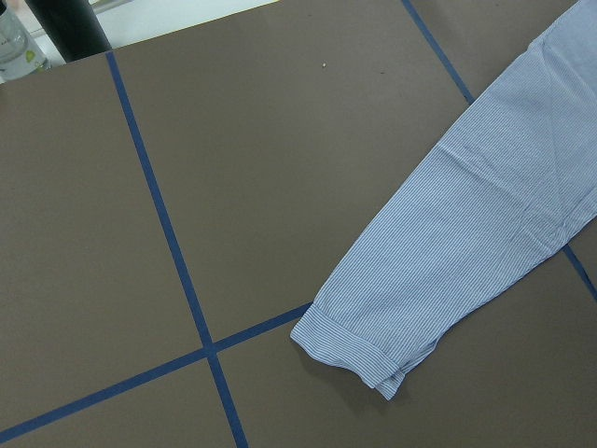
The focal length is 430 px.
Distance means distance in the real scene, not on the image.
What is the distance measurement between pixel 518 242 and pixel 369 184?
17.6cm

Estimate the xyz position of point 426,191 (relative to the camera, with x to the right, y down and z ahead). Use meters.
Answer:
(0.147, -0.040, 0.499)

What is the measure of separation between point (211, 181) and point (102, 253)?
0.140m

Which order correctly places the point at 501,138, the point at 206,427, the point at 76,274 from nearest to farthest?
the point at 206,427
the point at 76,274
the point at 501,138

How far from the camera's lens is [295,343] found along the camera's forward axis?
0.438m

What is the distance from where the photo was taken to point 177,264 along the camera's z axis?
461mm

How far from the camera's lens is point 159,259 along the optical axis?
1.517ft

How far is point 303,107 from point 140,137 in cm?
19.8

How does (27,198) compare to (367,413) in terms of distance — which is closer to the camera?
(367,413)

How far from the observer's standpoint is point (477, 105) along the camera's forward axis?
542 mm

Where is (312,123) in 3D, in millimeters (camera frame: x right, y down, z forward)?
(16, -125, 526)

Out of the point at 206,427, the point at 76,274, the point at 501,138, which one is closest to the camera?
the point at 206,427

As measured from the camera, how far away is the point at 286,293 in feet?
1.492

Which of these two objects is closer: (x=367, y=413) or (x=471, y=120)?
(x=367, y=413)

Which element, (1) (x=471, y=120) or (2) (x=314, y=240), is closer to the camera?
(2) (x=314, y=240)

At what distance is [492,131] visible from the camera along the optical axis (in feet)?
1.741

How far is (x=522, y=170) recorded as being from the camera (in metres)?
0.514

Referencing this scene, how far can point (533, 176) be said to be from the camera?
0.511m

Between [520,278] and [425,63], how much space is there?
29.5cm

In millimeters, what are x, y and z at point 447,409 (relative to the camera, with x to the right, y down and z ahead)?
(144, 178, 421)

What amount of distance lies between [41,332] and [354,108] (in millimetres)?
425

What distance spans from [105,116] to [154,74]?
0.265 feet

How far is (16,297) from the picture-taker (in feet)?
1.455
